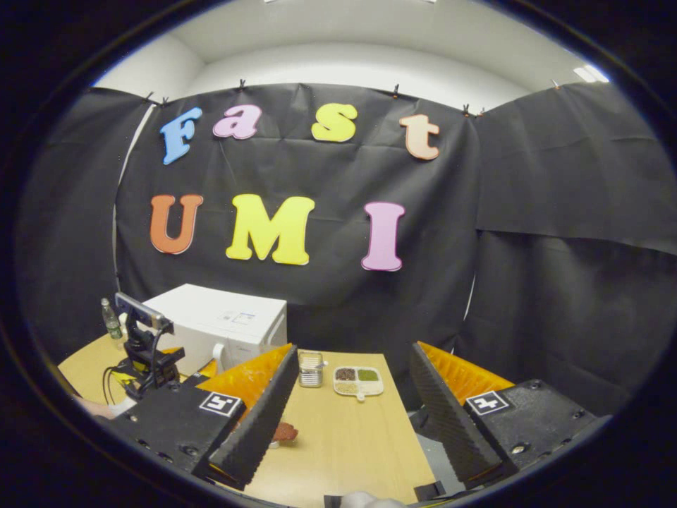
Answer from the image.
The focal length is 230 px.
depth reading for the spot at (x=444, y=183) (centimeters): 90
lens-to-spot at (x=399, y=255) distance (centimeters): 93
estimated 3D distance, the spot at (x=351, y=203) to the spot at (x=164, y=255) (centimeters): 94
